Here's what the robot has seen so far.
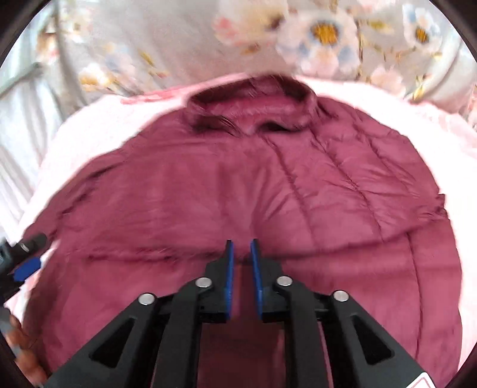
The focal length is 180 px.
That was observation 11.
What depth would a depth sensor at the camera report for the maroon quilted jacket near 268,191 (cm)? approximately 17.5 centimeters
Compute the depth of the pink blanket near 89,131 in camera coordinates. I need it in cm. approximately 37.2 centimeters
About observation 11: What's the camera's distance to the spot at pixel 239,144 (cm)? approximately 24.2 centimeters
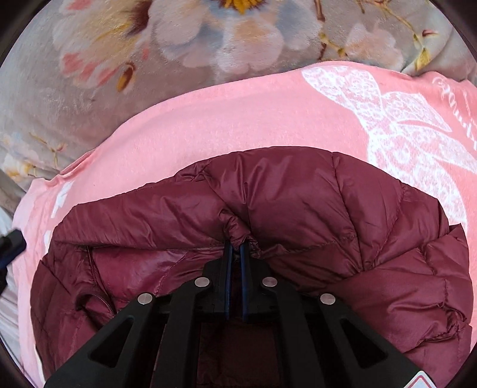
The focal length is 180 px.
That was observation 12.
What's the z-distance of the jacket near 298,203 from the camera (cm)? approximately 9.4 centimeters
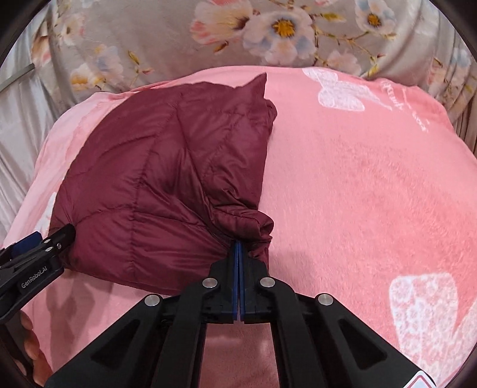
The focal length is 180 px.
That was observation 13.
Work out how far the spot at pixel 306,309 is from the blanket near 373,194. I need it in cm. approximately 16.3 centimeters
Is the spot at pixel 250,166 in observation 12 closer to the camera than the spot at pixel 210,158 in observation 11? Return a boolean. true
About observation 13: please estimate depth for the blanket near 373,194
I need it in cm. approximately 16.4 centimeters
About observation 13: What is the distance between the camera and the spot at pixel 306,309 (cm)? approximately 6.5 centimeters
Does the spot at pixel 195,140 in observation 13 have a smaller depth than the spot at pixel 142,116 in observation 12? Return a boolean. true
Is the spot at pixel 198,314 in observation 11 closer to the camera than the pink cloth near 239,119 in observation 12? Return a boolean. true
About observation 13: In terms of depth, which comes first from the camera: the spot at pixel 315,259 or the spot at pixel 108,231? the spot at pixel 108,231
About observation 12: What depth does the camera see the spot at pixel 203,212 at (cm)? approximately 11.0 centimeters
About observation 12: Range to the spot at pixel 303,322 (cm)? approximately 5.3 centimeters
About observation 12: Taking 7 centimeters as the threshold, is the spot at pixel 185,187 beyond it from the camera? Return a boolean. true
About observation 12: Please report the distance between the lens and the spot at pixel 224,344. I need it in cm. approximately 7.8 centimeters
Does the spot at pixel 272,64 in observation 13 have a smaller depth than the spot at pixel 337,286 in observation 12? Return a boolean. false
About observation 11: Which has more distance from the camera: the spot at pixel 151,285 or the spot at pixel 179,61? the spot at pixel 179,61
